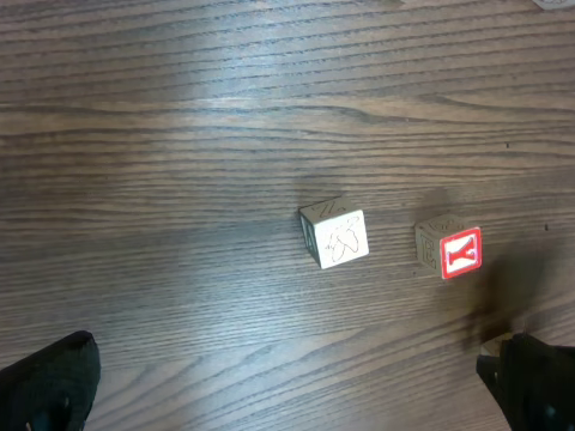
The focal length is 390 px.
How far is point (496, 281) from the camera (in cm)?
30.9
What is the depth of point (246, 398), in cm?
27.9
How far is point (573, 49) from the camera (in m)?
0.262
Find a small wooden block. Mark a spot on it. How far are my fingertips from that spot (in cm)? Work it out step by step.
Where the fingertips would meet: pixel (291, 354), depth ≈ 9.5 cm
Small wooden block: pixel (449, 238), depth ≈ 24.4 cm
Forward = object depth - fingertip depth = 24.4 - 9.5 = 14.9 cm
Right of the fingertips ≈ 9.8 cm
Down from the fingertips ≈ -2.0 cm
Straight-line distance = sqrt(forward^2 + right^2 + down^2) = sqrt(14.9^2 + 9.8^2 + (-2.0)^2) = 17.9 cm
